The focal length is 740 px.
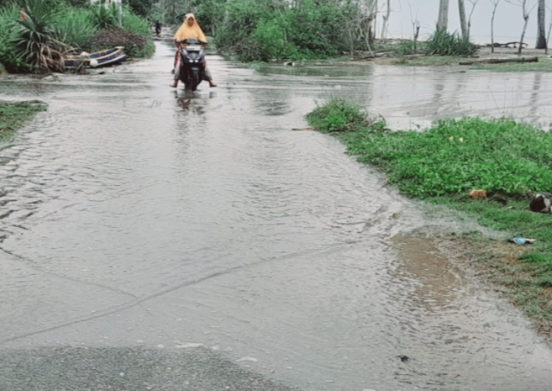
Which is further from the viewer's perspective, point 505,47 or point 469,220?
point 505,47

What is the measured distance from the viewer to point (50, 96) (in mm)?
15875

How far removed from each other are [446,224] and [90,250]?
3.06 meters

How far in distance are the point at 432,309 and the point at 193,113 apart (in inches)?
370

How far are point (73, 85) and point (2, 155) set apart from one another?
10058mm

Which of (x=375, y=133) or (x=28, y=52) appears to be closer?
(x=375, y=133)

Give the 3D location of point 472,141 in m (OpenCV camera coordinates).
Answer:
(2.47, -0.67, 9.33)

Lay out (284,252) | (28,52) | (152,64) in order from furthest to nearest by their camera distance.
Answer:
(152,64)
(28,52)
(284,252)

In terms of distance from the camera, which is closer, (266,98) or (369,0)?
(266,98)

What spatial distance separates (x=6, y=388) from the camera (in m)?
3.63

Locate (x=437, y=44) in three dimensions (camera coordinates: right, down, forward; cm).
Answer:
(815, -766, 3759)

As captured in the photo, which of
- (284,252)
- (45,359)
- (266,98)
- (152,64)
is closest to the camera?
(45,359)

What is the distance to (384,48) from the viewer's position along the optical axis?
40156 millimetres

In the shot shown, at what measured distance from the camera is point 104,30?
1287 inches

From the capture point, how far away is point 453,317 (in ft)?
15.2

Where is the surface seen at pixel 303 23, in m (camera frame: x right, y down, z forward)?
(1.32, -8.13, 35.22)

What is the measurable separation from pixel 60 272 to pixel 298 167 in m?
4.21

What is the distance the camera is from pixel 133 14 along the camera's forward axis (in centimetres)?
4894

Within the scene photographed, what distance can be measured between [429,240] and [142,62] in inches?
990

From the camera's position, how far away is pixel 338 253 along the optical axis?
19.2 feet

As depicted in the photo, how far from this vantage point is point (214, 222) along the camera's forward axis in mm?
6586

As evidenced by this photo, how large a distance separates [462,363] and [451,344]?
0.77ft

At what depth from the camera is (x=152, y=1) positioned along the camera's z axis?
218 feet
